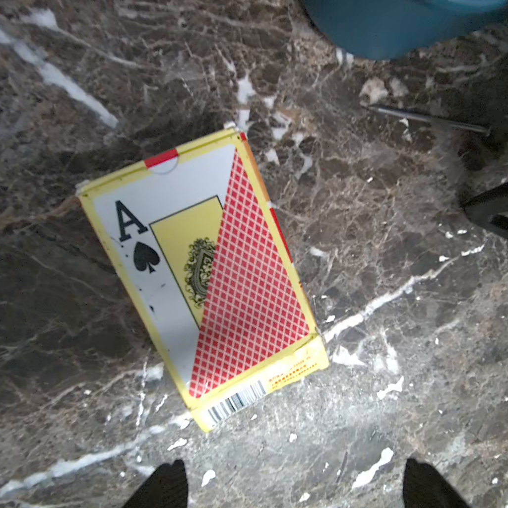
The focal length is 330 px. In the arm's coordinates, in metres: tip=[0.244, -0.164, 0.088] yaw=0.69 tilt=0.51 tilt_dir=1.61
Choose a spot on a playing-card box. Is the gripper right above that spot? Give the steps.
Playing-card box: pixel (210, 273)
Spot straight below the gripper: (256, 401)
Error right in the image ≈ -0.019 m
Error up in the image ≈ 0.053 m
Image right, in the arm's axes = (cos(yaw), sin(yaw)) = (cos(0.69), sin(0.69)) = (0.771, 0.637)
Image up, in the arm's axes = (-sin(yaw), cos(yaw)) = (-0.637, 0.771)
Move = error right · image right + error up · image up = -0.019 · (0.771, 0.637) + 0.053 · (-0.637, 0.771) = (-0.048, 0.029) m
New position = tip + move = (0.244, -0.164) + (-0.048, 0.029) = (0.196, -0.135) m
Distance to move = √((-0.048)² + 0.029²) = 0.056 m
Lined up (within 0.02 m)? 0.056 ≥ 0.02, so no
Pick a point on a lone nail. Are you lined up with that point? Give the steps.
Lone nail: pixel (427, 117)
Spot straight below the gripper: (256, 401)
Error right in the image ≈ 0.098 m
Error up in the image ≈ 0.130 m
Image right, in the arm's axes = (cos(yaw), sin(yaw)) = (cos(0.69), sin(0.69)) = (0.771, 0.637)
Image up, in the arm's axes = (-sin(yaw), cos(yaw)) = (-0.637, 0.771)
Move = error right · image right + error up · image up = 0.098 · (0.771, 0.637) + 0.130 · (-0.637, 0.771) = (-0.007, 0.163) m
New position = tip + move = (0.244, -0.164) + (-0.007, 0.163) = (0.237, -0.001) m
Distance to move = √((-0.007)² + 0.163²) = 0.163 m
Lined up (within 0.02 m)? 0.163 ≥ 0.02, so no
